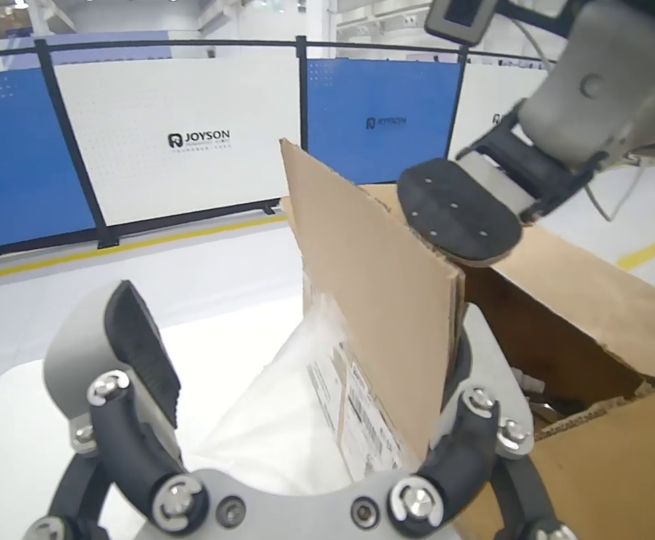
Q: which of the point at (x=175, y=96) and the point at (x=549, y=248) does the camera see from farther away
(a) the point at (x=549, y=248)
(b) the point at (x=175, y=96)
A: b
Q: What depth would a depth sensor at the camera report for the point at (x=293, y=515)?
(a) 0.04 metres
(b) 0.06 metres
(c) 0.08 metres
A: b
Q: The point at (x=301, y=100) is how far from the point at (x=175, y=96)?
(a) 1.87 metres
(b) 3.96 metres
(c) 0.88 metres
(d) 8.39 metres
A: c
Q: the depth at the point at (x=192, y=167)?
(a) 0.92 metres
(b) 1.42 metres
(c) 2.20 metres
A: c
